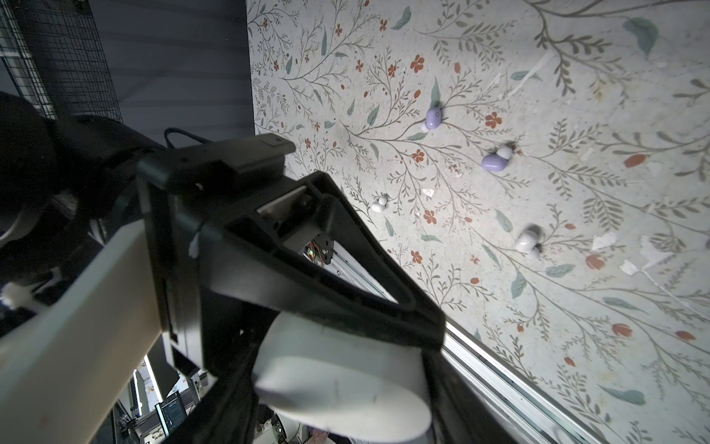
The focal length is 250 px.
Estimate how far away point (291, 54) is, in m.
0.45
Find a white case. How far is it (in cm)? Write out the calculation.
Position in the image: (338, 369)
Edge pixels: (256, 358), (429, 405)
Span in the image = sqrt((429 - 256)**2 + (405 - 358)**2) = 179 px
Physical span ~ 5.4 cm
Depth = focal length * physical span / span in the image = 250 * 5.4 / 179 = 7.5 cm
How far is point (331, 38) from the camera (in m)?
0.37
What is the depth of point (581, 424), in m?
0.25
